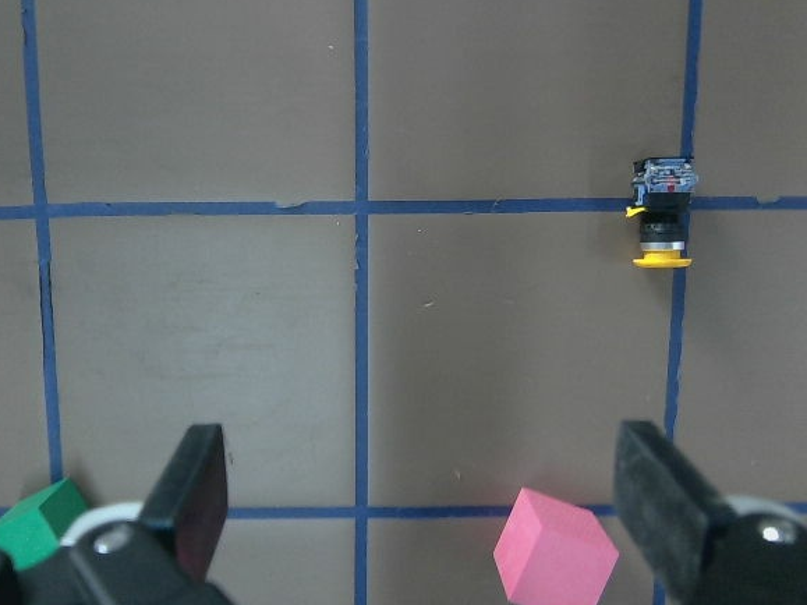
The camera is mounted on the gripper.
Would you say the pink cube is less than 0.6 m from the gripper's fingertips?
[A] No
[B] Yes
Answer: [B]
